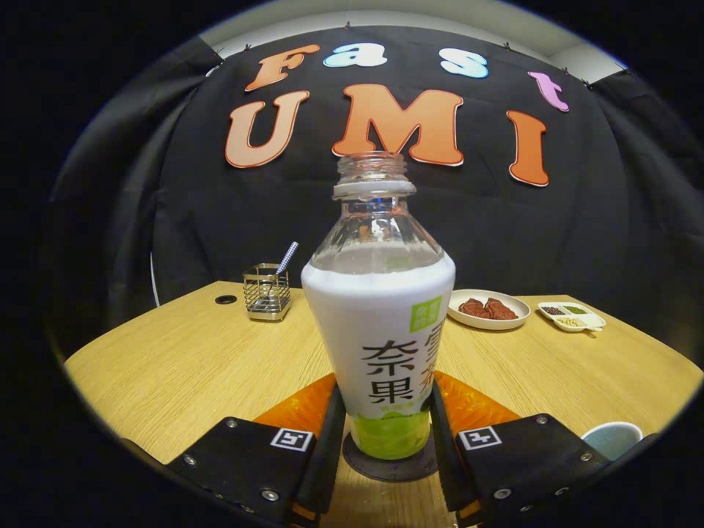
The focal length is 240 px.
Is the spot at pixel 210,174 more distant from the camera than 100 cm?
no

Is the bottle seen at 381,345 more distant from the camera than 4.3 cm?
yes

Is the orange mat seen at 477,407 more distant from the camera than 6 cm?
yes

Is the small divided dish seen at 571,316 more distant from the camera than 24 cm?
yes

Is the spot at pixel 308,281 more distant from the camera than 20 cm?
no

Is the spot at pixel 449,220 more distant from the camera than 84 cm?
no

